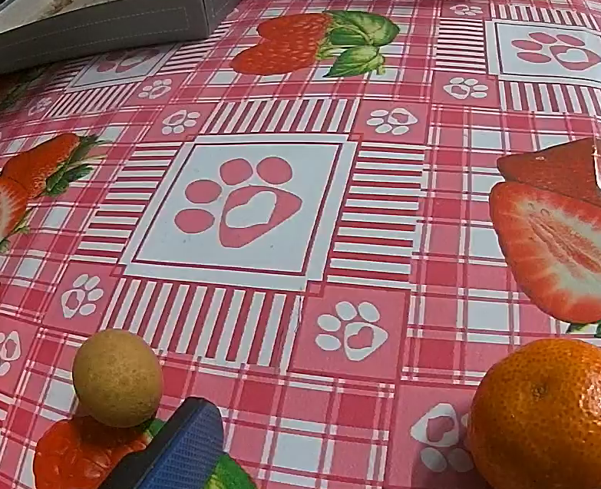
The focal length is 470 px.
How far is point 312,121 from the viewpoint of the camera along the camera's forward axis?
9.4 cm

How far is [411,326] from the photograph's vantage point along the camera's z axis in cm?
6.1

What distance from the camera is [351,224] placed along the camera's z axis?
0.245 ft

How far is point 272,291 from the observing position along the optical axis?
0.228 feet

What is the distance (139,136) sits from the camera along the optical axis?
0.104m

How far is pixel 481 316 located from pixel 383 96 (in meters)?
0.055

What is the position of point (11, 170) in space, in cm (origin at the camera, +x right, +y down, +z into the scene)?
(-7.9, -2.0, 11.0)

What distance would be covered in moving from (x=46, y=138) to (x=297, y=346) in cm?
9.7

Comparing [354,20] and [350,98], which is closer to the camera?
[350,98]

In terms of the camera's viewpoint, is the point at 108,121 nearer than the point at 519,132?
No

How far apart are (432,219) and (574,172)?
2.8 centimetres

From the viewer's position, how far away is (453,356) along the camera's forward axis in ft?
0.188

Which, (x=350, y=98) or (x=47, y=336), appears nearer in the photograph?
(x=47, y=336)

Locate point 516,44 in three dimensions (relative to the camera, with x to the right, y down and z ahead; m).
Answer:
(0.052, -0.052, 0.104)

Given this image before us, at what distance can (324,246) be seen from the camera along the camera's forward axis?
7.3cm

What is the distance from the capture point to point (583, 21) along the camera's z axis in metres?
0.111

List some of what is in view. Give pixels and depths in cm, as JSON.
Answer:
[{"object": "mandarin", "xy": [553, 421], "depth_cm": 3.7}]

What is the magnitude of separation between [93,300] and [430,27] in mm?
103
